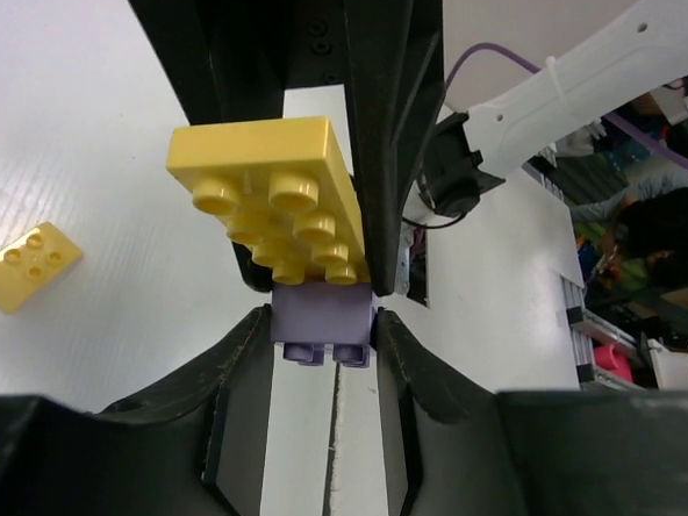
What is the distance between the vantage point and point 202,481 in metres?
0.07

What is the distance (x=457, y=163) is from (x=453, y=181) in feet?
0.06

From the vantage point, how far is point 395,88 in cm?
10.8

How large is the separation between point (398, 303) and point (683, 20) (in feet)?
1.16

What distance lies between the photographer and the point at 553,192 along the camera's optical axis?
0.99 metres

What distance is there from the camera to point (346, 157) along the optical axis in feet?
1.88

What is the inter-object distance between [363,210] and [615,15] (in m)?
0.73

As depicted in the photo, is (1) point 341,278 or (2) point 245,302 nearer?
(1) point 341,278

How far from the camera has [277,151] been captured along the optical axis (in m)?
0.08

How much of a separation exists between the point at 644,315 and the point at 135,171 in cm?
298.2

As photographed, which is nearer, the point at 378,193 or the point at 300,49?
the point at 378,193

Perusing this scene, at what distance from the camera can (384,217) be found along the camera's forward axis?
11.9 centimetres

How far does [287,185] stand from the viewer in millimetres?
84

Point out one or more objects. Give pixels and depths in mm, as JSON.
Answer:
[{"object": "small purple brick", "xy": [322, 328], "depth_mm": 138}, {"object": "yellow studded brick", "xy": [274, 192], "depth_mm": 85}, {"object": "loose yellow brick", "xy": [23, 262], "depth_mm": 293}]

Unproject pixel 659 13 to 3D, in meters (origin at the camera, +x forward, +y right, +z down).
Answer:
(0.322, 0.224, -0.174)

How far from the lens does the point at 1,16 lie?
359mm

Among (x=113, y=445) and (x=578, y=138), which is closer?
(x=113, y=445)

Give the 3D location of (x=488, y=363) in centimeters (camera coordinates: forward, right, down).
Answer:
(60.8, 19.5, 14.1)
